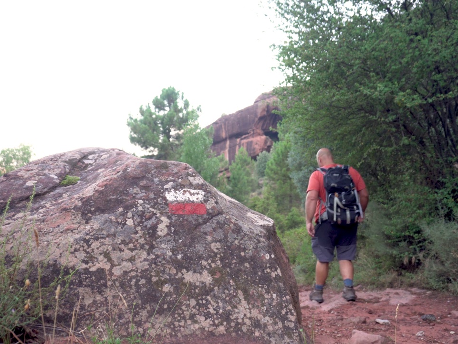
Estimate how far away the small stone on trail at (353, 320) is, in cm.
460.5
